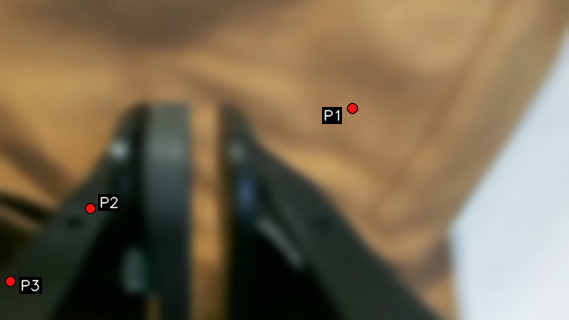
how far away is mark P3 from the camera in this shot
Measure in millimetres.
about 67mm
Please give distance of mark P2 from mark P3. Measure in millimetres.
about 19mm
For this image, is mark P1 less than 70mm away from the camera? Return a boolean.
false
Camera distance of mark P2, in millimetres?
about 83mm
